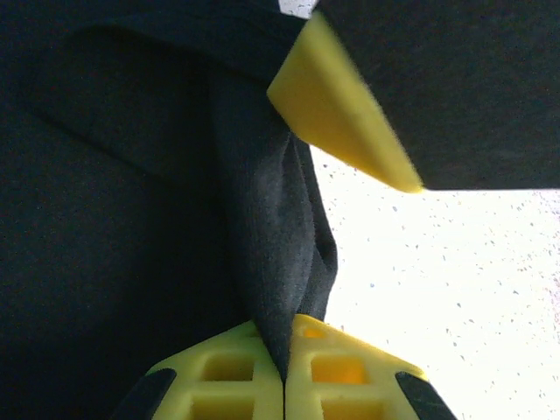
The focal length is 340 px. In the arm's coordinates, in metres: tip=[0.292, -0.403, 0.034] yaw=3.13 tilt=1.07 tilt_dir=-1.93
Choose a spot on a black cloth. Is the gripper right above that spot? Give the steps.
Black cloth: at (271, 227)
Going straight down, the gripper lands at: (256, 341)
Error right in the image ≈ -0.015 m (measured parallel to the ground, though from here the point appears right of the landing spot)
Error up in the image ≈ 0.021 m
Image right, in the arm's axes = (cos(yaw), sin(yaw)) = (cos(3.13), sin(3.13)) = (-1.000, 0.012)
Image up, in the arm's axes = (-sin(yaw), cos(yaw)) = (-0.012, -1.000)
Move = error right × image right + error up × image up = -0.015 × (-1.000, 0.012) + 0.021 × (-0.012, -1.000) = (0.015, -0.021) m
Goal = tip + move = (0.292, -0.403) + (0.015, -0.021) = (0.307, -0.424) m
Length of the move = √(0.015² + (-0.021)²) = 0.026 m
Lined up (within 0.02 m)? 0.026 ≥ 0.02, so no
